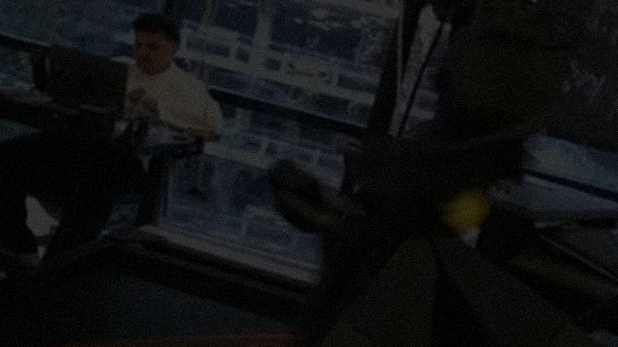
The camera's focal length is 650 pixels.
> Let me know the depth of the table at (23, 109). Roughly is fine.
2.0 m.
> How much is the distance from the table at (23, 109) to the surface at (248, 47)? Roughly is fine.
1.3 m.
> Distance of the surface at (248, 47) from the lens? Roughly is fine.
3.1 m.
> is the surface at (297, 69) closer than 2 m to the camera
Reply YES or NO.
NO.
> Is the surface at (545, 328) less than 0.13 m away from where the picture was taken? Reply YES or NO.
YES.
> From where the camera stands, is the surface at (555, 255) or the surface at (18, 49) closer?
The surface at (555, 255).
